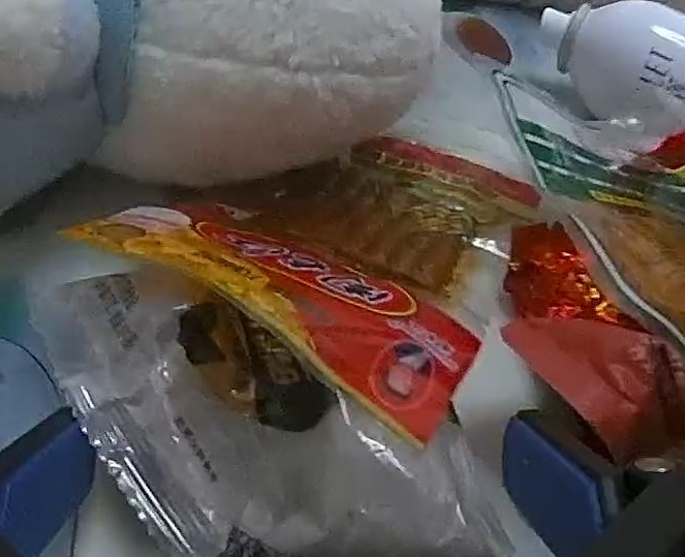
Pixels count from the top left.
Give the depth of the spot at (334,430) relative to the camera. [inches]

6in

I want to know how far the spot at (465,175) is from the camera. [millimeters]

262mm

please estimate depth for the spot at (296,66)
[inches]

7in

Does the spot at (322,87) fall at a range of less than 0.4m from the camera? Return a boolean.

true

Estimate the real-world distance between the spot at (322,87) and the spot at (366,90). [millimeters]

14mm

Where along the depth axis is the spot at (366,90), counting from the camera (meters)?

0.20m

